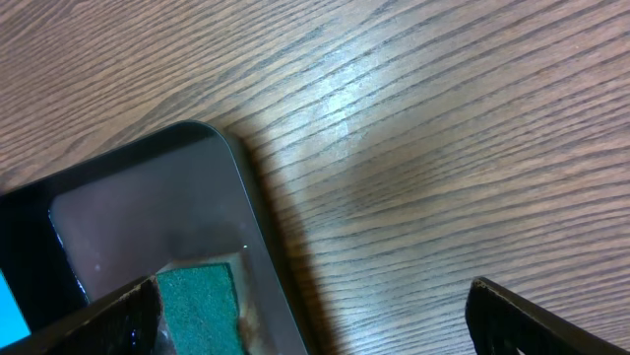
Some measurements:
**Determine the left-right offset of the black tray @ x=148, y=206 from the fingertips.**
Maybe 12.0 cm left.

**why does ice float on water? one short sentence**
Ice is less dense than liquid water.

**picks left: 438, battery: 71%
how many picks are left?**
There are 438 picks left.

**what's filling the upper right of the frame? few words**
brown wood-grain surface

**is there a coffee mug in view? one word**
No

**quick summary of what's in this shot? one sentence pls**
A dark open tray with a green piece inside sits on a brown wood-grain surface, with black gripper fingertips at the bottom edge.

